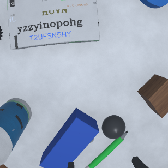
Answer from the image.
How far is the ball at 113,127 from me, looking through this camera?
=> Approx. 246 mm
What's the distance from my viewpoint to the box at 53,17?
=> Approx. 209 mm
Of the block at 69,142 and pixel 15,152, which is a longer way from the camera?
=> Pixel 15,152
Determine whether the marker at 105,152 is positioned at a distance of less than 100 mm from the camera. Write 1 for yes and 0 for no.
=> 0
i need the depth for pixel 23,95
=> Approx. 267 mm
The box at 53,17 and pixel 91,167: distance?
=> Approx. 287 mm
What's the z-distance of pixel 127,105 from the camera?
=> Approx. 283 mm
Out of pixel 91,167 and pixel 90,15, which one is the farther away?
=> Pixel 91,167
